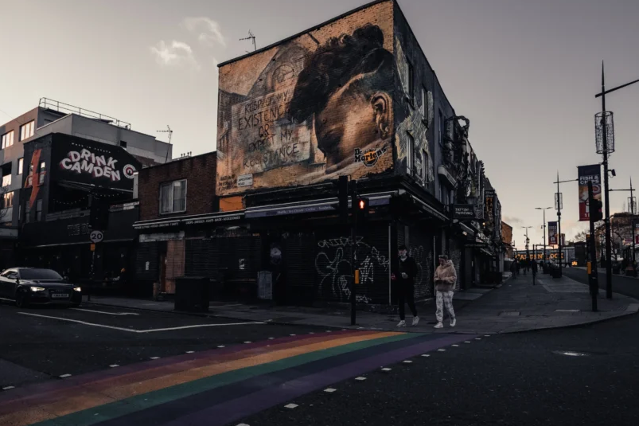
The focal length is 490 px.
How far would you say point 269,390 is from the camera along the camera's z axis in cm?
580

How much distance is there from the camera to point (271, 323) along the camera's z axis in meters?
13.3

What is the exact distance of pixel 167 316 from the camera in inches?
596

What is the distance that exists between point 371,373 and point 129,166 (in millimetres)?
37959

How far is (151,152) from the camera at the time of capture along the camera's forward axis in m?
47.3

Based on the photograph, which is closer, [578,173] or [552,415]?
[552,415]

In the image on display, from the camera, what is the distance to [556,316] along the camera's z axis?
44.7 ft

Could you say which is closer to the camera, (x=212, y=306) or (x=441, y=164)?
(x=212, y=306)

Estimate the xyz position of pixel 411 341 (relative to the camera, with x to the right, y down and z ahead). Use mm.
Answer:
(1835, 2557, 9762)

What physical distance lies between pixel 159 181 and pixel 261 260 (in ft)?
27.8

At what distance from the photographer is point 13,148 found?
4239 cm

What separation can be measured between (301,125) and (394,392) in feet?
50.1

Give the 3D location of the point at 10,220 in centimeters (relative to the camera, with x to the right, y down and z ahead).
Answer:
(-2538, 62, 4055)

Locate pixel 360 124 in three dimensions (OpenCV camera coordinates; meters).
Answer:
(1.54, -3.30, 17.94)

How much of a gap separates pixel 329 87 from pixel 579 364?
1425 cm

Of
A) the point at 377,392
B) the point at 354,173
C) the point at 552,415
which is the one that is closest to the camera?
the point at 552,415

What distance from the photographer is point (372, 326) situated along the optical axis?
12378 mm

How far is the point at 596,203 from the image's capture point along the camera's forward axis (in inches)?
666

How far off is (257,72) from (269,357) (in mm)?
16408

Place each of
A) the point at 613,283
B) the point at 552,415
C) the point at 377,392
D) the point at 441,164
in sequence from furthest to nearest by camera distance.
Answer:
the point at 613,283
the point at 441,164
the point at 377,392
the point at 552,415

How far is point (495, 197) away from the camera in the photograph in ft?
187

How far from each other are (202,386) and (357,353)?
303 centimetres

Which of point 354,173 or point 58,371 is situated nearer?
point 58,371
